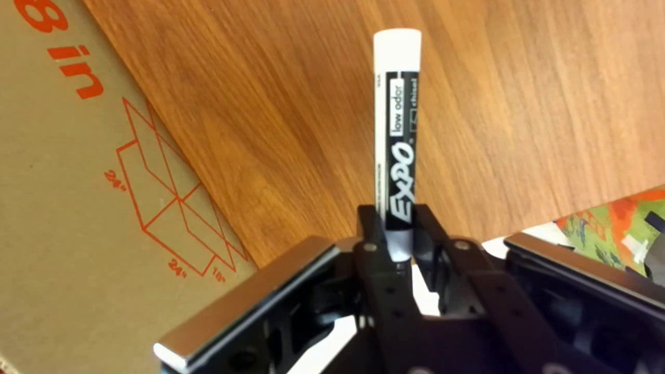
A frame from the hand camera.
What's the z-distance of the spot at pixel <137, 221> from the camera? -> 23.0 centimeters
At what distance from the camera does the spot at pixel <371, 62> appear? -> 24.6 centimeters
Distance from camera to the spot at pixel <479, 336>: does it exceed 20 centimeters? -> no
